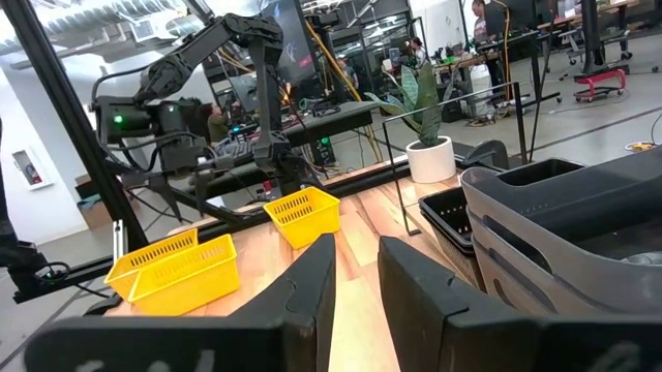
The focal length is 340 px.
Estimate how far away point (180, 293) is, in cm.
47.5
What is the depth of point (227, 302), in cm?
49.2
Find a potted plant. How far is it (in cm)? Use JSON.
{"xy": [430, 155], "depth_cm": 68.6}
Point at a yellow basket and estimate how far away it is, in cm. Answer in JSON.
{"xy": [304, 217], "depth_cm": 57.8}
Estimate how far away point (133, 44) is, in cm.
386.7
